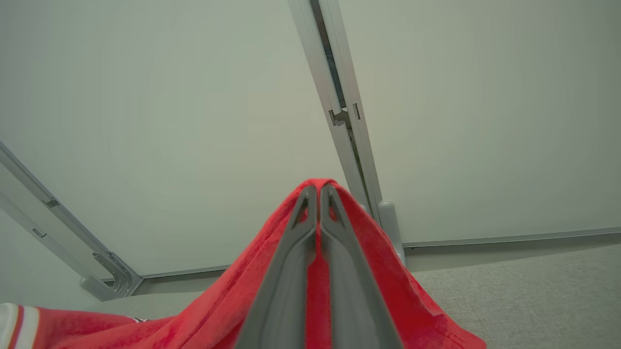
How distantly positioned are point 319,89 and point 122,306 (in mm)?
593

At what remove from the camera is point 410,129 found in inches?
20.30

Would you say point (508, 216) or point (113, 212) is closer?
point (508, 216)

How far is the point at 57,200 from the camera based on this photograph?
2.654ft

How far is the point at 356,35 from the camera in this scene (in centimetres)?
44.3

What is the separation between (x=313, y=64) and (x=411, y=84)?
0.200m

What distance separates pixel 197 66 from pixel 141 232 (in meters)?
0.658

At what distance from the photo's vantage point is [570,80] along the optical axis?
411 millimetres

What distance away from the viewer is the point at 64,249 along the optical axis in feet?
2.519

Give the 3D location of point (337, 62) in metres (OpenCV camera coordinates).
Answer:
(0.056, -0.221, 0.474)

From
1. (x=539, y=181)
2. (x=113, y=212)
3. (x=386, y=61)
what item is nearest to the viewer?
(x=386, y=61)

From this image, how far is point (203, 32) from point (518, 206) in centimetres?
81.5

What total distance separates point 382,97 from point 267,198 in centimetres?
40.1

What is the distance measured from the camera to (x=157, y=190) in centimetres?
71.9

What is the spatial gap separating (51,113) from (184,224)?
1.566 feet

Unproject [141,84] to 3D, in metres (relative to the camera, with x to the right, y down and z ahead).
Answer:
(-0.397, -0.209, 0.550)

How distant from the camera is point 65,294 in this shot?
730 mm

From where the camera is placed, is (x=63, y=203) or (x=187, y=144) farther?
(x=63, y=203)

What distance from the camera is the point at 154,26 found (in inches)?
18.92

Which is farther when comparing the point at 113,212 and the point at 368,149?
the point at 113,212

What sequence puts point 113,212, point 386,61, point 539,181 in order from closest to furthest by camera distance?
1. point 386,61
2. point 539,181
3. point 113,212

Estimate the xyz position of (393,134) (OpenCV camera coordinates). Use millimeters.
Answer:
(186, -86, 528)

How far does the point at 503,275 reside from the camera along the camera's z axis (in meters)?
0.271
